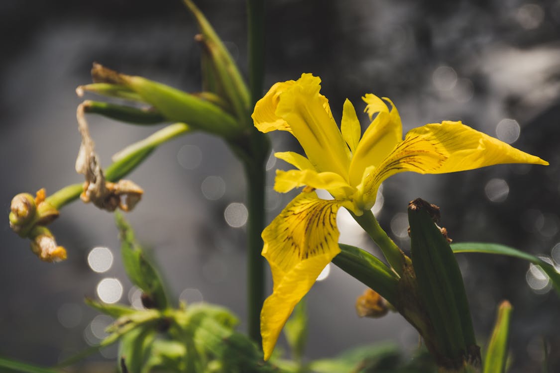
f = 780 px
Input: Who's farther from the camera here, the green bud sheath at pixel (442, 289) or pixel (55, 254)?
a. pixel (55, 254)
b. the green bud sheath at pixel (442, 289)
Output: a.
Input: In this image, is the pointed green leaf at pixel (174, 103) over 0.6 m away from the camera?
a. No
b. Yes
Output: a.
